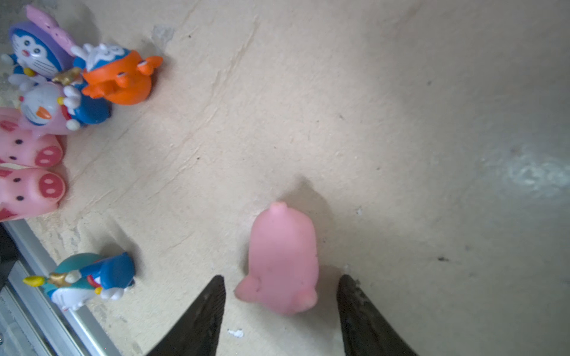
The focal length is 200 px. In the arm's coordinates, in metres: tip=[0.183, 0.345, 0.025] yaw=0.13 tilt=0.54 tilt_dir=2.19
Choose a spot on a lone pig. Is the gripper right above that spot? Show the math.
Lone pig: pixel (283, 246)
Going straight down, the gripper lands at: (279, 289)
Error right in the image ~ 0.005 m
Error up in the image ~ 0.023 m
Image right, in the arm's axes = (cos(yaw), sin(yaw)) = (cos(0.13), sin(0.13)) = (0.992, 0.130)
Image up, in the arm's axes = (-sin(yaw), cos(yaw)) = (-0.130, 0.992)
Move = error right * image right + error up * image up = 0.005 * (0.992, 0.130) + 0.023 * (-0.130, 0.992) = (0.002, 0.023) m
Target = tip + move = (0.183, 0.345) + (0.002, 0.023) = (0.185, 0.368) m
Length of the move = sqrt(0.002**2 + 0.023**2) = 0.023 m
Lined up (within 0.02 m)? 0.023 >= 0.02, so no
